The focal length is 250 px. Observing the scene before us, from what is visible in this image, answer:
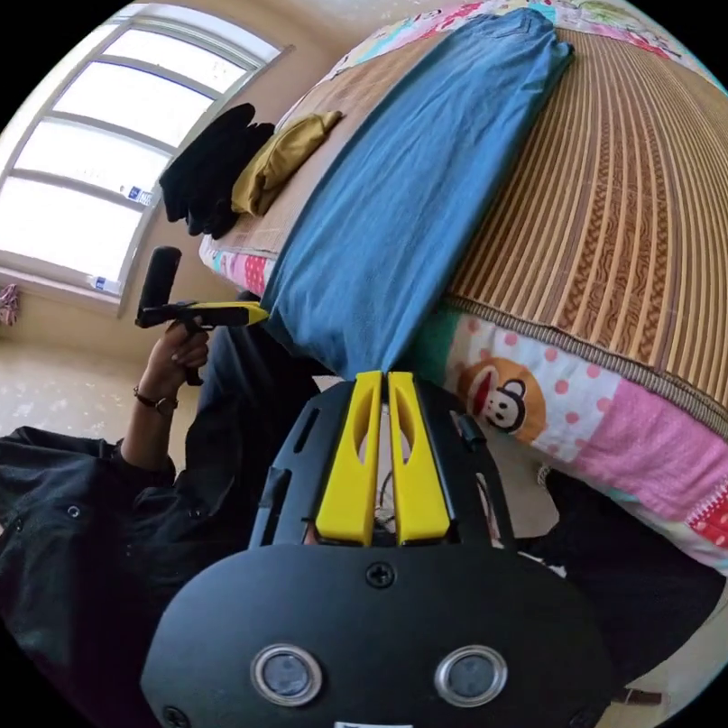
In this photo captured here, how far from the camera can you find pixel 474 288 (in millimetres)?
171

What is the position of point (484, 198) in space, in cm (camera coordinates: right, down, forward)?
(8.6, -12.3, 15.2)

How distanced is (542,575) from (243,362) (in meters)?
0.45

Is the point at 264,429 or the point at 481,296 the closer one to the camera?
the point at 481,296

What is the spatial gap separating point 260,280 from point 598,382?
1.560 ft

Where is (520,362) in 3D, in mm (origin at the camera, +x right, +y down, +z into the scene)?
(104, -3, 149)

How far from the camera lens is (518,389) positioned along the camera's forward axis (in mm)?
152

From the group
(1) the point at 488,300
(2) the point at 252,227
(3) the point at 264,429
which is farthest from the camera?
(2) the point at 252,227

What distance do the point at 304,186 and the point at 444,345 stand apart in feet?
1.37

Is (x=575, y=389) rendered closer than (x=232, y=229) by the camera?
Yes

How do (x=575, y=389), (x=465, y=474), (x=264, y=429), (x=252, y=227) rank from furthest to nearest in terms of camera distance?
1. (x=252, y=227)
2. (x=264, y=429)
3. (x=575, y=389)
4. (x=465, y=474)

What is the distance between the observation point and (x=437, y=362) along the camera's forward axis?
0.19 meters

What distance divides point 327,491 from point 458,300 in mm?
162

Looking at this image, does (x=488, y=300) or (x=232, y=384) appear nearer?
(x=488, y=300)

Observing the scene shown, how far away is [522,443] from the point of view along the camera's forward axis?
160mm

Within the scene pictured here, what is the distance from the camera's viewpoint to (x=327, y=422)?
9.0 cm

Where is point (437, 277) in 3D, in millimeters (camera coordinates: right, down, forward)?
(51, -61, 166)

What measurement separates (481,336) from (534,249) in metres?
0.08

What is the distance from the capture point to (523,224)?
0.16 metres

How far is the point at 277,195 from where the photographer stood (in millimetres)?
484

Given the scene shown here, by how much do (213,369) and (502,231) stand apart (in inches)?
18.85

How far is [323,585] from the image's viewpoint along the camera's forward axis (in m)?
0.04

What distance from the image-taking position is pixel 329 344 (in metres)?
0.24
